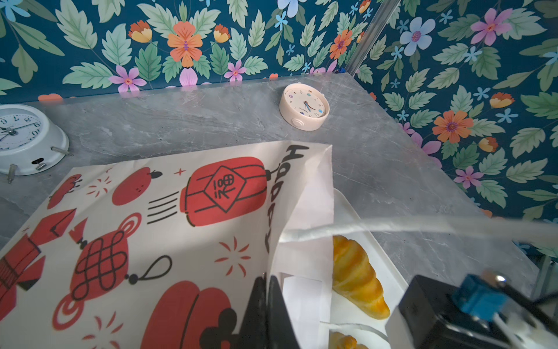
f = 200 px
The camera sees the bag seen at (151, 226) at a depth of 0.163 meters.
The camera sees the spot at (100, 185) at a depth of 0.224 meters.
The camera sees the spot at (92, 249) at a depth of 0.166 meters.
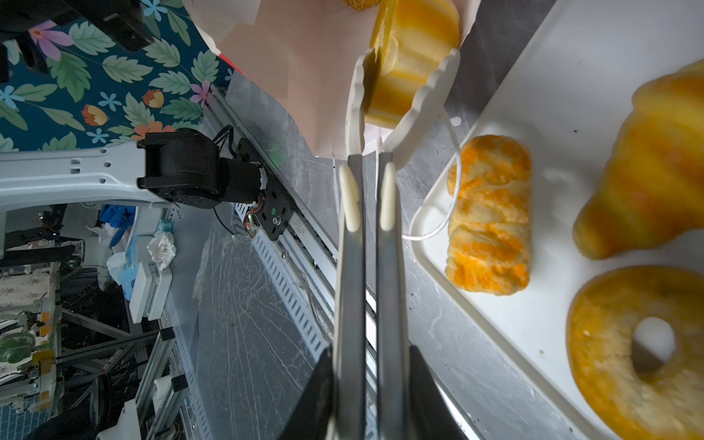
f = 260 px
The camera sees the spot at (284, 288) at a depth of 0.400 meters.
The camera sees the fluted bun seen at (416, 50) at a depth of 0.141 meters.
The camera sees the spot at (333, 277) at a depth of 0.340 meters.
